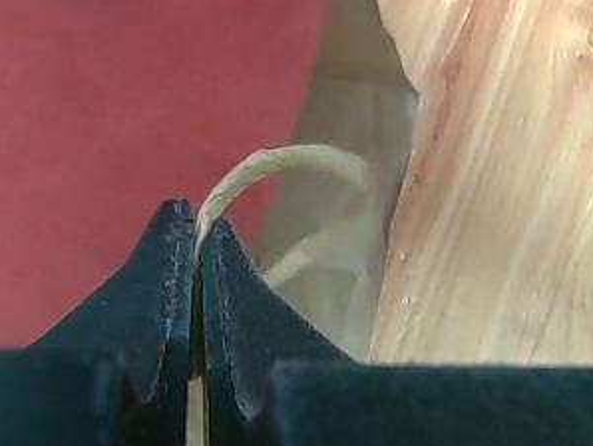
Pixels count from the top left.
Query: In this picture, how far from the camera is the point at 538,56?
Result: Roughly 36.0 cm.
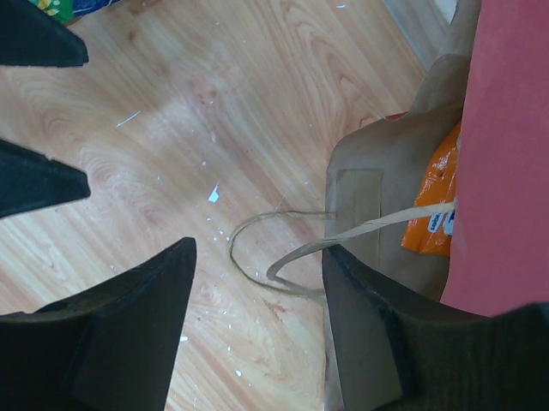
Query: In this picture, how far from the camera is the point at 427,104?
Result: Roughly 19.9 cm.
